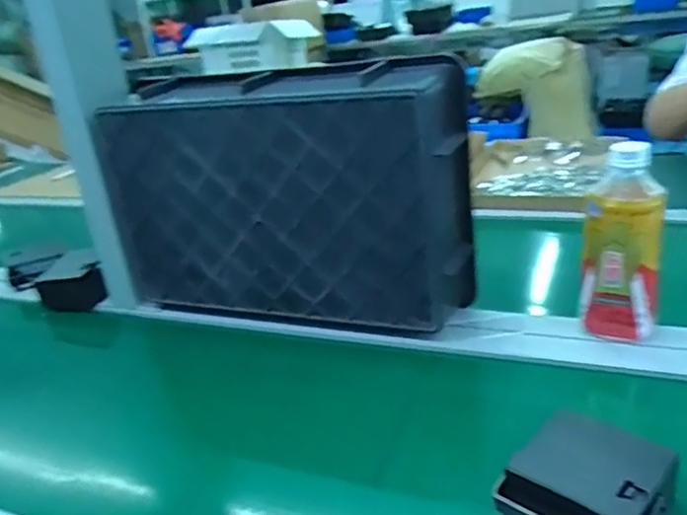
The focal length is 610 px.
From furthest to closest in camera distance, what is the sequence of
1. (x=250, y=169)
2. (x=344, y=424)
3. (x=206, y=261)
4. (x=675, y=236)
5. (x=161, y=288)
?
(x=344, y=424)
(x=675, y=236)
(x=161, y=288)
(x=206, y=261)
(x=250, y=169)

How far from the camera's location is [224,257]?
2.224 feet

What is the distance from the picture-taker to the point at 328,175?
0.606 m

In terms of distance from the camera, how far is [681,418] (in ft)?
2.075

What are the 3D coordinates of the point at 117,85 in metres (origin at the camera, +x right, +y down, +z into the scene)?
(-0.293, -0.224, 0.797)

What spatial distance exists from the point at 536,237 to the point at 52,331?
2.806ft

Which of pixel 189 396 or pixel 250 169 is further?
pixel 189 396

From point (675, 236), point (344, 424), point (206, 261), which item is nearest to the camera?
point (206, 261)

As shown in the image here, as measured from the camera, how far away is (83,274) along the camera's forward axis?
83.3 cm

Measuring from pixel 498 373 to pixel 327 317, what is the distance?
338mm

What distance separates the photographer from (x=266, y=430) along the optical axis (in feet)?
3.197

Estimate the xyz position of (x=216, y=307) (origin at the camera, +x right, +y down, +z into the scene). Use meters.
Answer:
(-0.149, 0.059, 0.721)

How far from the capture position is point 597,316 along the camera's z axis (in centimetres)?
63.2

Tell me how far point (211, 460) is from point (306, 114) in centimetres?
62.8

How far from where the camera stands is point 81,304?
84.8 centimetres

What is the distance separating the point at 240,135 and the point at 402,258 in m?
0.201

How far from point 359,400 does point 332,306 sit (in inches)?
13.85

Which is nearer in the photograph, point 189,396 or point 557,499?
point 557,499

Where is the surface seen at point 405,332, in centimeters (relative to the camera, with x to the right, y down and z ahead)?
(6.4, 7.9, 63.9)

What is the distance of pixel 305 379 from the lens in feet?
3.138

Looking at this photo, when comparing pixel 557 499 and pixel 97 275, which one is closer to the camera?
pixel 557 499

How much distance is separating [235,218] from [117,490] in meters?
0.519

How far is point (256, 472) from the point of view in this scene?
38.79 inches
